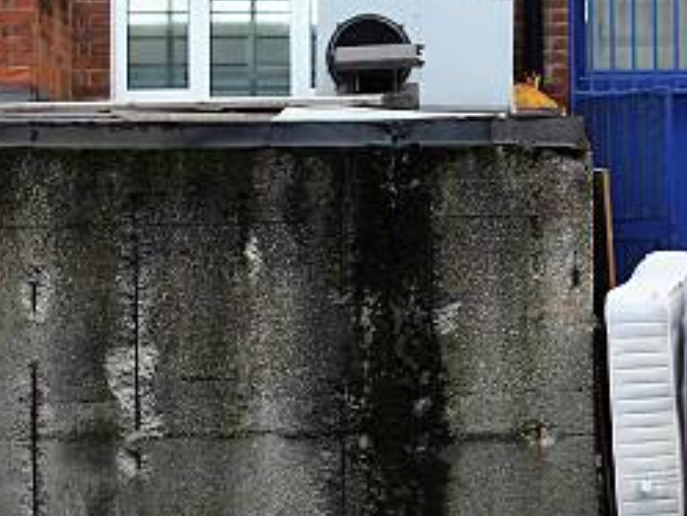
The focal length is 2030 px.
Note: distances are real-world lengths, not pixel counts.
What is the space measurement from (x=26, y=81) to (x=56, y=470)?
4.02 m

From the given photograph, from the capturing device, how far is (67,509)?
855 cm

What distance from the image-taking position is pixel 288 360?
8441mm

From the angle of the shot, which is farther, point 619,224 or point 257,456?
point 619,224

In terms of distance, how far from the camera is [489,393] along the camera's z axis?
8.38 metres

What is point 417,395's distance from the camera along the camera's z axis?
27.6 feet

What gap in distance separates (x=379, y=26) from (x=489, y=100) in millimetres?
763

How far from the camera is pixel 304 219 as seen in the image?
8426mm

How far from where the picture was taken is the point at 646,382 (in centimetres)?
802

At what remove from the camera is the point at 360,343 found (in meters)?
8.41

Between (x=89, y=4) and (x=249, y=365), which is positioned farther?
(x=89, y=4)

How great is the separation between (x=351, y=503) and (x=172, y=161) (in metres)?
1.59

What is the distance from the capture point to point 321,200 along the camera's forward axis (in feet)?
27.6

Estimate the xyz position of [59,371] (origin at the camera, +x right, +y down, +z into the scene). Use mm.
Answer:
(-1161, 461, 8519)

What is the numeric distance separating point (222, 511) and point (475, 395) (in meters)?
1.15

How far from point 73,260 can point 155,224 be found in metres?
0.37

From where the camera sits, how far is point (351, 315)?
331 inches

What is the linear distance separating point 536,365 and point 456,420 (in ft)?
1.31

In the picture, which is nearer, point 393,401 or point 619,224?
point 393,401

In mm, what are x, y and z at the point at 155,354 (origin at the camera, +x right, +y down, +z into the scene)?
(-766, 394, 8485)

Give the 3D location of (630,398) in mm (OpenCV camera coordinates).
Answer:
(1141, 563, 8048)
